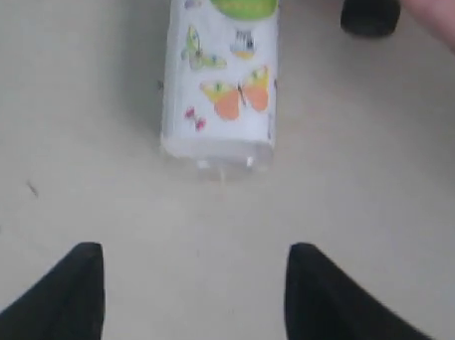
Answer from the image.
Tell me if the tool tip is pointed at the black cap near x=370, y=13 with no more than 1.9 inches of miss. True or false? False
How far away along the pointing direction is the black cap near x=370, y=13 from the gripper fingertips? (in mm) 170 millimeters
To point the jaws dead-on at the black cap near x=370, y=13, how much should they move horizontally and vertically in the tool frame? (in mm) 95 millimeters to the right, 46 millimeters up
